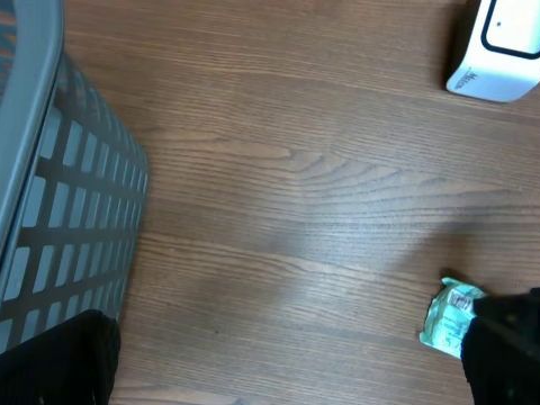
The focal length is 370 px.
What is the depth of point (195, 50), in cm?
43.5
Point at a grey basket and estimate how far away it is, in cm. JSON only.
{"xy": [24, 147], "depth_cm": 13.6}
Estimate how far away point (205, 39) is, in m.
0.437
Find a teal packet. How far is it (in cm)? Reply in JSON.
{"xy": [449, 316], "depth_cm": 39.8}
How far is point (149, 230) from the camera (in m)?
0.412
